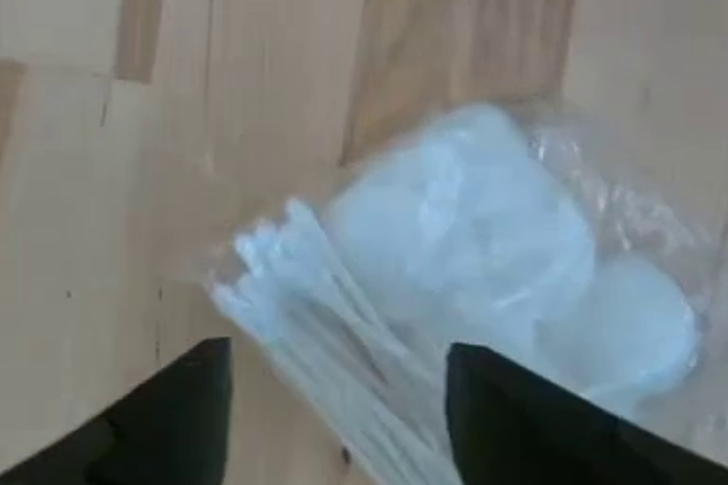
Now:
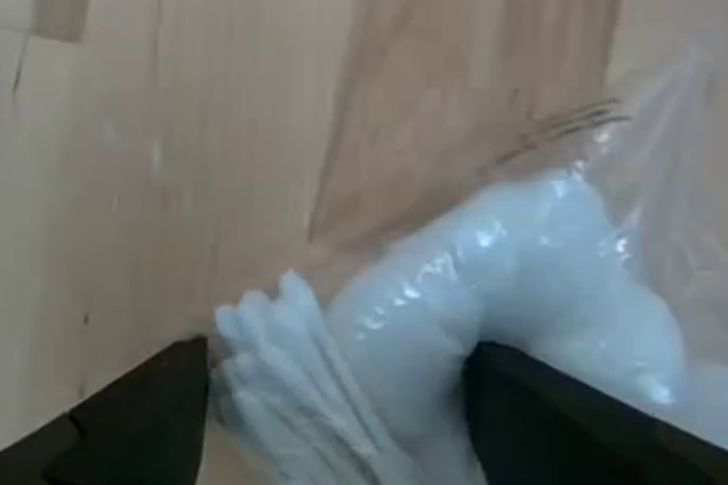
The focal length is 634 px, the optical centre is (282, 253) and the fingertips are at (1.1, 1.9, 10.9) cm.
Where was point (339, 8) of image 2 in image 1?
[347, 43]
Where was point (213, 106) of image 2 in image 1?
[250, 122]
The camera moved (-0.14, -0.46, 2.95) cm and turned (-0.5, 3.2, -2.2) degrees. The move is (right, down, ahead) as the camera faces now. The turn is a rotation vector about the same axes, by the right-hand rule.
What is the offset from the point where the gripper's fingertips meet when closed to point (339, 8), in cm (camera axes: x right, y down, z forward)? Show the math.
Same point in image 1: (347, 43)
Lens distortion: small
With the camera's turn undone = (347, 43) rotated by (0.5, -3.2, 2.2) degrees = (320, 40)
Disparity in y = 40 - 8 = 32 px
Pixels from centre = 40 - 253 = -213 px
Depth = (focal length × move down - pixels from centre × move ahead) / disparity = (634 × (-0.46) - (-213) × 2.95) / 32 = (-291.64 - (-628.35)) / 32 = 336.71 / 32 = 10.5 cm
Right of the camera = (x - centre x) × depth / focal length = (339 - 282) × 10.5 / 634 = 0.9 cm
Down from the camera = (y - centre y) × depth / focal length = (8 - 253) × 10.5 / 634 = -4.1 cm
Offset = (right, down, depth) - fingertips = (0.9, -4.1, 10.5) - (1.1, 1.9, 10.9) = (-0.2, -6.0, -0.4) cm
Between the fingers? no
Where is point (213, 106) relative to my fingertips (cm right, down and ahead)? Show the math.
Same point in image 1: (250, 122)
Lens distortion: small
With the camera's turn undone = (250, 122) rotated by (0.5, -3.2, 2.2) degrees = (219, 114)
Disparity in y = 114 - 106 = 8 px, too small to triangulate
Depth ≈ 9.9 cm
Right of the camera = (x - centre x) × depth / focal length = (213 - 282) × 9.9 / 634 = -1.1 cm
Down from the camera = (y - centre y) × depth / focal length = (106 - 253) × 9.9 / 634 = -2.3 cm
Offset = (right, down, depth) - fingertips = (-1.1, -2.3, 9.9) - (1.1, 1.9, 10.9) = (-2.2, -4.2, -1.0) cm
Between the fingers? no
